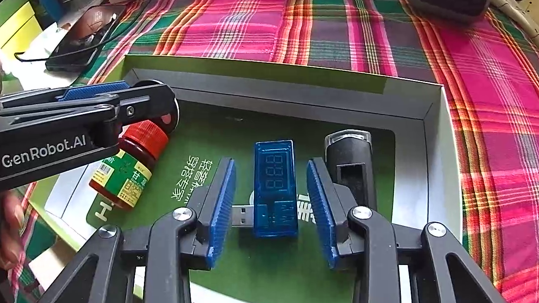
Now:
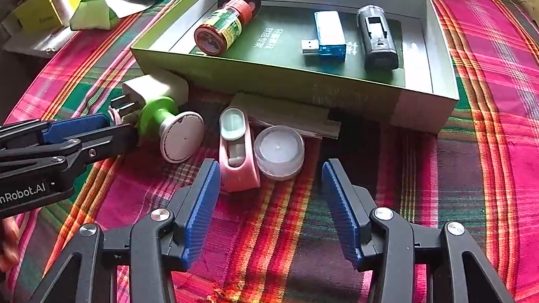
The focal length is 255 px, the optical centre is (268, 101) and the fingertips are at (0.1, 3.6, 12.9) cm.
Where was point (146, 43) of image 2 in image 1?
[40, 200]
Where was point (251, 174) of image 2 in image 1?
out of view
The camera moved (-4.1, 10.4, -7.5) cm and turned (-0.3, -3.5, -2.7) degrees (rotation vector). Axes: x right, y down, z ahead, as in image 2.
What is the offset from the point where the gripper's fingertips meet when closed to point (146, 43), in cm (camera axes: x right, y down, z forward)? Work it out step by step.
Same point in image 1: (40, 200)
Lens distortion: too large to triangulate
Depth by eye ≈ 20.3 cm
Right of the camera ≈ -10.8 cm
Down from the camera ≈ -5.1 cm
Offset = (right, down, depth) − fingertips = (-10.8, -5.1, 20.3) − (0.1, 3.6, 12.9) = (-10.9, -8.7, 7.4) cm
Between the fingers? no
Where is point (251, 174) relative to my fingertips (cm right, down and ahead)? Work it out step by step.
Same point in image 1: out of view, so can't triangulate
Depth by eye ≈ 12.6 cm
Right of the camera = (x − centre x) × depth ÷ focal length = (251 − 268) × 12.6 ÷ 255 = -0.8 cm
Down from the camera = (y − centre y) × depth ÷ focal length = (174 − 101) × 12.6 ÷ 255 = 3.6 cm
Offset = (right, down, depth) − fingertips = (-0.8, 3.6, 12.6) − (0.1, 3.6, 12.9) = (-0.9, 0.0, -0.3) cm
Between the fingers? yes
